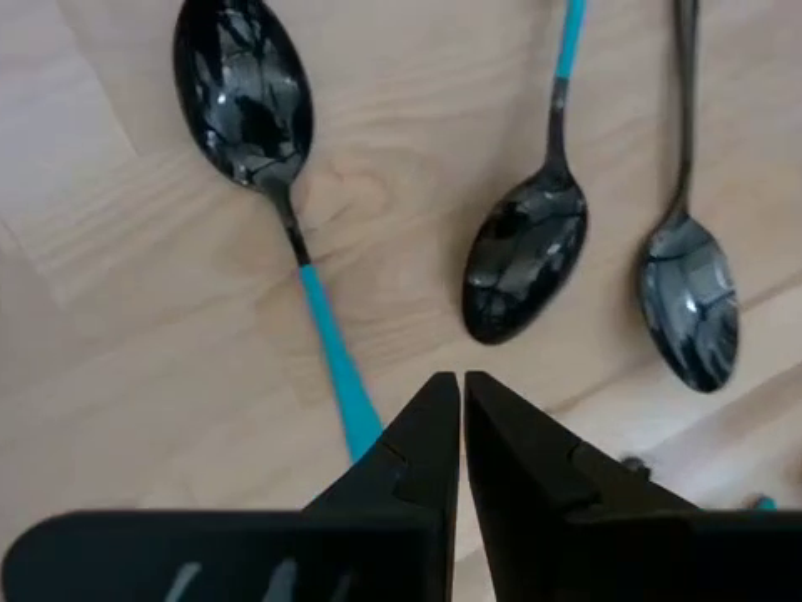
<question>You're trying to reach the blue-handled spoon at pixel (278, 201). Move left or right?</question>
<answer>left</answer>
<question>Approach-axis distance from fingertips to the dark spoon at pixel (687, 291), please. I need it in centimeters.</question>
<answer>9.5 cm</answer>
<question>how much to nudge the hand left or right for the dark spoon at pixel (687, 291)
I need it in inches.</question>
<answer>3.7 in to the right</answer>
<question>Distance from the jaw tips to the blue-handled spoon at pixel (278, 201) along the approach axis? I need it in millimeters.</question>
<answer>63 mm</answer>
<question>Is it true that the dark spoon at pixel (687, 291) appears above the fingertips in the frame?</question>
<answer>yes</answer>
